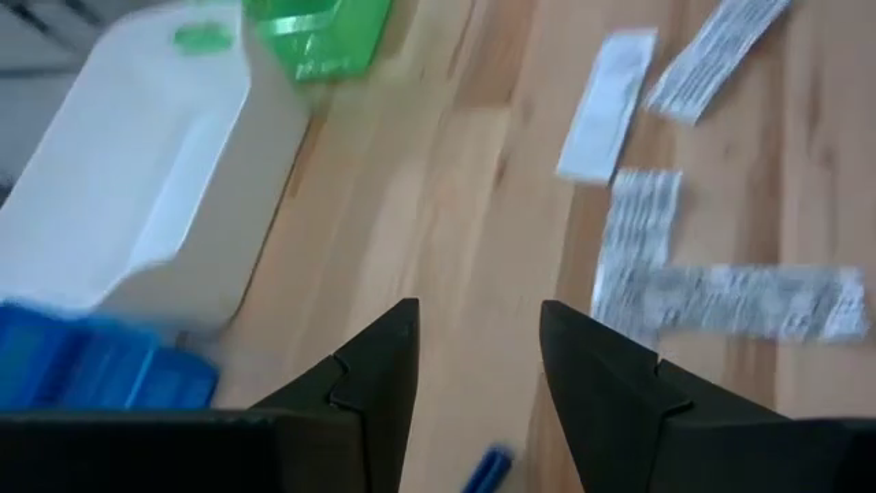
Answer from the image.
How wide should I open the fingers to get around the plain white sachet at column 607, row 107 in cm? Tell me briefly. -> About 2.8 cm, judging by the image.
